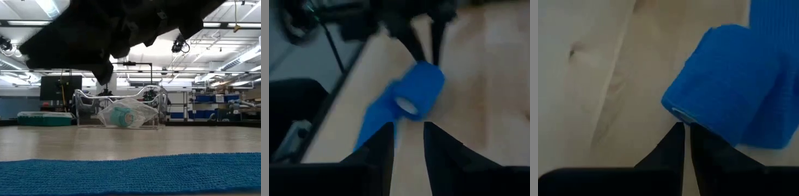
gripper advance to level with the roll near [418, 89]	8.4 centimeters
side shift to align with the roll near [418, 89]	right 2.0 centimeters
